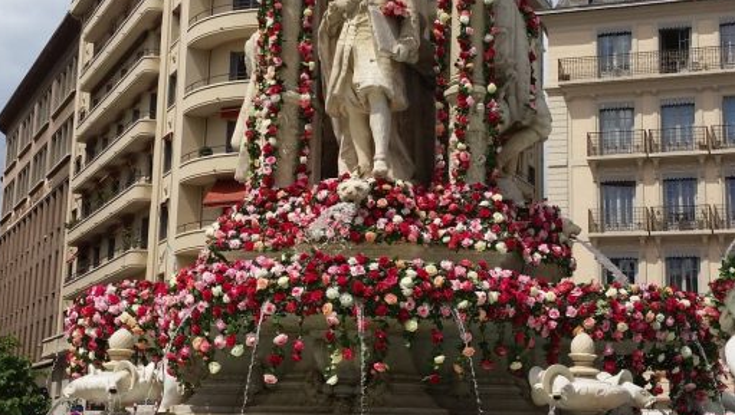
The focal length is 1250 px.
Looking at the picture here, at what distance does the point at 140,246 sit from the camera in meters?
54.5

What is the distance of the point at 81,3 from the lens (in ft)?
238

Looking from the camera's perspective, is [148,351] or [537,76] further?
[537,76]

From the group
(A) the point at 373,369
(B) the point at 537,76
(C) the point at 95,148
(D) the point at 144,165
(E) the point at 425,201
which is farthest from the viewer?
(C) the point at 95,148

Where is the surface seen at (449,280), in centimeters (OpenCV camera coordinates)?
(70, 63, 1075)

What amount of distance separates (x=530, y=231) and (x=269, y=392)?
3153 millimetres

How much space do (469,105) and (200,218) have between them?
118ft

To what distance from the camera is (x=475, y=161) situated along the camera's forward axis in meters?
13.2

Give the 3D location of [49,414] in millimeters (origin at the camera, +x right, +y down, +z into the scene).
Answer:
(-3424, 2229, 13535)

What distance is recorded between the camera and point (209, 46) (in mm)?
49895

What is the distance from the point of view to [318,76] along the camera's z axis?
1414 cm

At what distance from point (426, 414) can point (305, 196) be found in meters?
2.59

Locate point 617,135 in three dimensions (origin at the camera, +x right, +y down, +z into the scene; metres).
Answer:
(11.08, -3.19, 55.23)

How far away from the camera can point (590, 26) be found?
187ft

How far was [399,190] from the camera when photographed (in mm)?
12428

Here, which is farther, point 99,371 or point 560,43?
point 560,43

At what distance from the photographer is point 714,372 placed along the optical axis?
40.4 feet

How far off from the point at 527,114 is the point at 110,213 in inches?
1812

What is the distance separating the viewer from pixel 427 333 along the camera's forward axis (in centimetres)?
1111

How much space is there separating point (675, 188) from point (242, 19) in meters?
20.0

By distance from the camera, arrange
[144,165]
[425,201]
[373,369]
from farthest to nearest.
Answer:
[144,165] > [425,201] > [373,369]

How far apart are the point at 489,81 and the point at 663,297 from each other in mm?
3334

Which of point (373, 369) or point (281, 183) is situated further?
point (281, 183)
